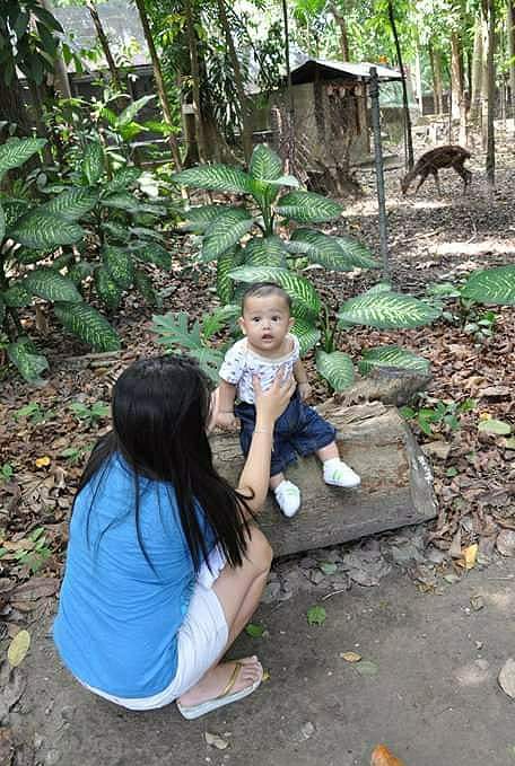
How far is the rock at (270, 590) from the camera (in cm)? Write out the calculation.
Edge pixels: (271, 580), (271, 603)
Physical span ≈ 8.0 cm
Span in pixels = 603 - 580 = 23 px
Focal length ≈ 650 px
Depth = focal length * physical span / span in pixels = 650 * 8.0 / 23 = 226.1 cm
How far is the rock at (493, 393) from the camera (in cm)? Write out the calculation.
Edge pixels: (478, 392), (511, 392)
Physical span ≈ 16.3 cm
Span in pixels = 511 - 478 = 33 px
Depth = focal length * physical span / span in pixels = 650 * 16.3 / 33 = 321.1 cm
